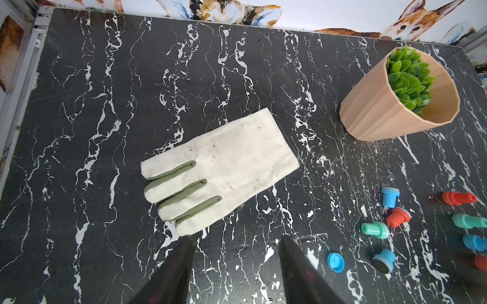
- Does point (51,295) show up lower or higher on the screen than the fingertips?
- Lower.
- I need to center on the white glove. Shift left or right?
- Left.
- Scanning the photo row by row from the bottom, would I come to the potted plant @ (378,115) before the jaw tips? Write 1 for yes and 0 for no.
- 0.
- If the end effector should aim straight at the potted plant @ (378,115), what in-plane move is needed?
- Right 23.6 cm, up 0.5 cm.
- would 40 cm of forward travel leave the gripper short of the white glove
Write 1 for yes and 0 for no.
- 0
